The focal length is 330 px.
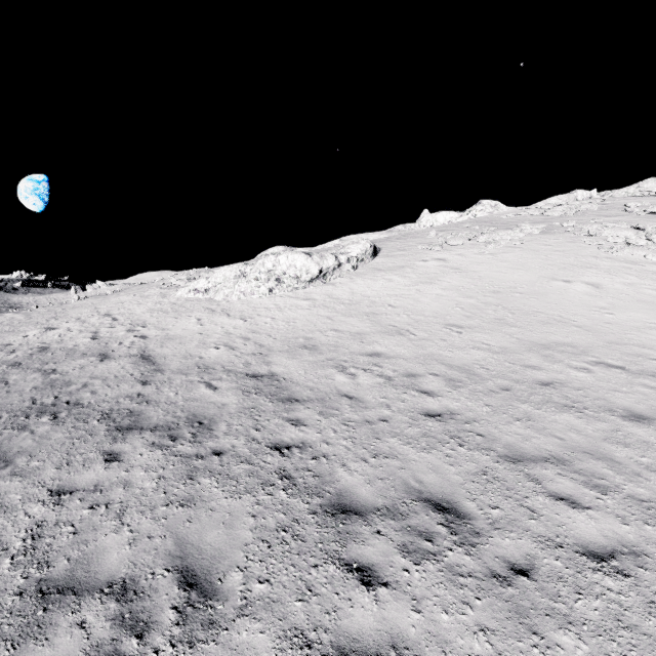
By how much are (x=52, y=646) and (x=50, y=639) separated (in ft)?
0.36

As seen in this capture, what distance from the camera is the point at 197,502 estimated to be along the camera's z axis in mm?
5918

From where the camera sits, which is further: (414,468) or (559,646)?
(414,468)

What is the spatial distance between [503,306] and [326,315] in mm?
8795

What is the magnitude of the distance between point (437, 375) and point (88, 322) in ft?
69.8

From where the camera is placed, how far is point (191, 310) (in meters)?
21.0

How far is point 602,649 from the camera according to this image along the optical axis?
3908 mm

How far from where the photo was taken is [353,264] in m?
24.1

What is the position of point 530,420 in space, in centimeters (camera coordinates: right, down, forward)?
(522, 239, 846)

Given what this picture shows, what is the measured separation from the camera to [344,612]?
421 cm

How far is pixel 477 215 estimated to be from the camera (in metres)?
38.8

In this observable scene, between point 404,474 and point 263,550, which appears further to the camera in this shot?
point 404,474

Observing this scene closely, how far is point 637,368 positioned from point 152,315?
23559 mm

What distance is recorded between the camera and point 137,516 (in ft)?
18.5

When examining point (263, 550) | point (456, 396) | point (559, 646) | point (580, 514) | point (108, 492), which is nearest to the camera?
point (559, 646)

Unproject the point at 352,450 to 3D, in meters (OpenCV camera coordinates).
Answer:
(0.54, 2.76, 7.40)

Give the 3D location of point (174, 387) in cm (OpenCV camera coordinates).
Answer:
(-492, 193, 1054)

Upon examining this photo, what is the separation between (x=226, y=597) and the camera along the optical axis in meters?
4.37

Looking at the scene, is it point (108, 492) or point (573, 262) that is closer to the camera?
point (108, 492)

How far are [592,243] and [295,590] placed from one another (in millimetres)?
26863

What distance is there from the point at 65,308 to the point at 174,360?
20.4 meters

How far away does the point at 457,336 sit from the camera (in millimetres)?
13633

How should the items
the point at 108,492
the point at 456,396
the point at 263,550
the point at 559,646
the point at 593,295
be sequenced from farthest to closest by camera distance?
the point at 593,295 → the point at 456,396 → the point at 108,492 → the point at 263,550 → the point at 559,646
